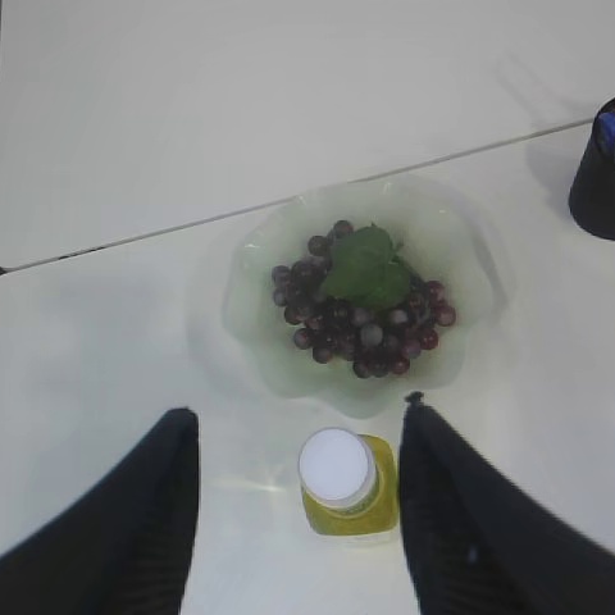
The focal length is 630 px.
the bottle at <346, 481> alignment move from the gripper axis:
Right 1.1 inches, then down 5.5 inches
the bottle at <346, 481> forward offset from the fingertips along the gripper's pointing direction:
6.7 inches
